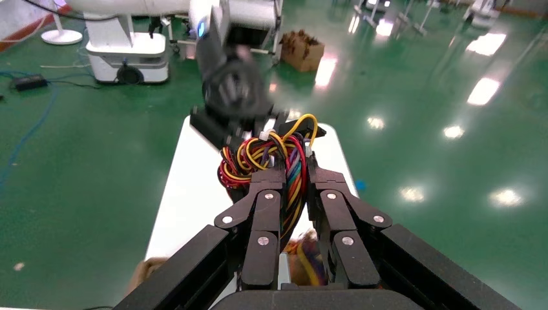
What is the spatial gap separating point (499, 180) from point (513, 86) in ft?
7.207

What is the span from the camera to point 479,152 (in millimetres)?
2524

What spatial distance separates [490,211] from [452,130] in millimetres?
958

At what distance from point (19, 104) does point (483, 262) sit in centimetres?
337.9

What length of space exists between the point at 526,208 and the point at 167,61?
10.214 ft

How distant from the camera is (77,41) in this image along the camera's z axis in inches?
114.25

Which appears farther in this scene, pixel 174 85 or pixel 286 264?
pixel 174 85

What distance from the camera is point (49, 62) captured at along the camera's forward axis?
2.563 m

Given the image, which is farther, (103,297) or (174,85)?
(174,85)

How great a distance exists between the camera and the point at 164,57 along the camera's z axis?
2.424m

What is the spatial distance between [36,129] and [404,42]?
4544 mm

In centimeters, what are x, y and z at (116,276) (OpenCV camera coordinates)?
(-76.7, 56.8, 134.5)

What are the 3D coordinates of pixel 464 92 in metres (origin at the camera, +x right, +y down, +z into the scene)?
(2.241, -0.781, 3.325)

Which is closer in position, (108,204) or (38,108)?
(108,204)

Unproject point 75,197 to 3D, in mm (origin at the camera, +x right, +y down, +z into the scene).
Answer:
(-1153, 229, 1605)

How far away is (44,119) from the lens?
6.640 feet

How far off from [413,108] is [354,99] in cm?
62.6

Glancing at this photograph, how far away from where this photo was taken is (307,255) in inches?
16.49

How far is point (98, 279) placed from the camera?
131.8cm

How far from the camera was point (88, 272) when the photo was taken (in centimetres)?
133.6

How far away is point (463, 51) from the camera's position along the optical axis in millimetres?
4308

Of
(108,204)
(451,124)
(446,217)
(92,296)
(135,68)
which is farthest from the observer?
(451,124)

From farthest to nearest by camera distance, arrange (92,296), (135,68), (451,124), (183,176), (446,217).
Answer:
(451,124)
(135,68)
(446,217)
(92,296)
(183,176)
